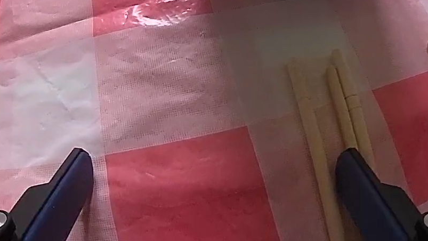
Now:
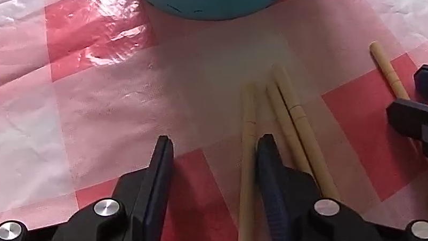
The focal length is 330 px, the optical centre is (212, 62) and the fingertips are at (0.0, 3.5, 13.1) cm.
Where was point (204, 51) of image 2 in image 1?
[259, 27]
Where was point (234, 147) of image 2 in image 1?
[281, 129]
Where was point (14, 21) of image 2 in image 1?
out of view
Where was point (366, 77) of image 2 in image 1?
[418, 77]
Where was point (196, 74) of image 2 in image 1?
[249, 49]
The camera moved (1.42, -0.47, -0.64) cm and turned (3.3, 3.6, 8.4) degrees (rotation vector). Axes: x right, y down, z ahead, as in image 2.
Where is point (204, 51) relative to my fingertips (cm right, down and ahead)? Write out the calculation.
Match in image 1: (259, 27)
Lens distortion: small
With the camera's turn undone = (259, 27) rotated by (-3.3, -3.6, -8.4) degrees = (234, 41)
Shift in x = 234 - 204 = 30 px
Pixels from centre = 234 - 212 = 22 px
Depth = (focal length * move right - pixels from centre * move ahead) / shift = (330 * 1.42 - 22 * (-0.64)) / 30 = (468.6 - (-14.08)) / 30 = 482.68 / 30 = 16.1 cm
Right of the camera = (x - centre x) * depth / focal length = (204 - 212) * 16.1 / 330 = -0.4 cm
Down from the camera = (y - centre y) * depth / focal length = (51 - 62) * 16.1 / 330 = -0.5 cm
From the fingertips = (right, down, depth) - fingertips = (-0.4, -0.5, 16.1) - (0.0, 3.5, 13.1) = (-0.4, -4.0, 3.0) cm
Between the fingers? no
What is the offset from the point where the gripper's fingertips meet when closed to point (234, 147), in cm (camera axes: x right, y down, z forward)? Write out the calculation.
Match in image 1: (281, 129)
Lens distortion: small
With the camera's turn undone = (281, 129) rotated by (-3.3, -3.6, -8.4) degrees = (271, 139)
Shift in x = 271 - 234 = 37 px
Pixels from centre = 271 - 212 = 59 px
Depth = (focal length * move right - pixels from centre * move ahead) / shift = (330 * 1.42 - 59 * (-0.64)) / 37 = (468.6 - (-37.76)) / 37 = 506.36 / 37 = 13.7 cm
Right of the camera = (x - centre x) * depth / focal length = (234 - 212) * 13.7 / 330 = 0.9 cm
Down from the camera = (y - centre y) * depth / focal length = (147 - 62) * 13.7 / 330 = 3.5 cm
From the fingertips = (right, down, depth) - fingertips = (0.9, 3.5, 13.7) - (0.0, 3.5, 13.1) = (0.9, 0.0, 0.6) cm
Between the fingers? maybe
